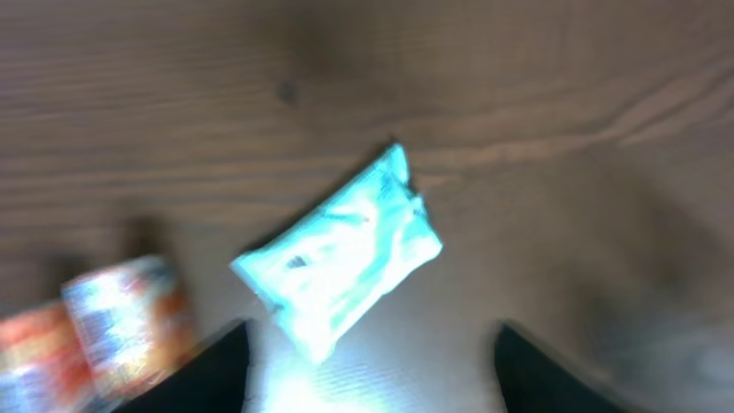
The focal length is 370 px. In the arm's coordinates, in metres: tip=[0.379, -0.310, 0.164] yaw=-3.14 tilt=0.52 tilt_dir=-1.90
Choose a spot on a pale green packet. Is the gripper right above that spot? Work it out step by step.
Pale green packet: pixel (337, 262)
Spot straight below the gripper: (325, 266)
Offset right in the picture ~ 0.008 m
Offset up in the picture ~ 0.003 m
Picture right, in the arm's axes = (cos(yaw), sin(yaw)) = (cos(-3.14), sin(-3.14)) = (-1.000, -0.002)
Picture up, in the arm's axes = (-sin(yaw), cos(yaw)) = (0.002, -1.000)
Move = offset right * picture right + offset up * picture up = 0.008 * (-1.000, -0.002) + 0.003 * (0.002, -1.000) = (-0.008, -0.003) m
New position = tip + move = (0.379, -0.310) + (-0.008, -0.003) = (0.371, -0.313) m
Distance to move = sqrt((-0.008)**2 + (-0.003)**2) = 0.009 m
Lined up (within 0.02 m)? 0.009 < 0.02, so yes
